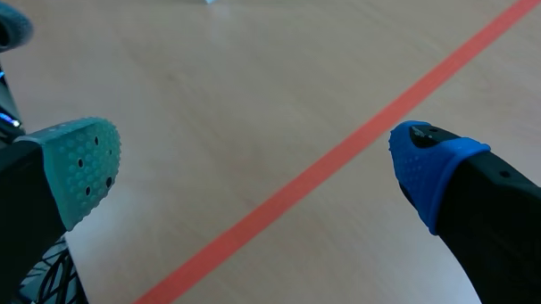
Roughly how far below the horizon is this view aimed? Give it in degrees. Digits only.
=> 58
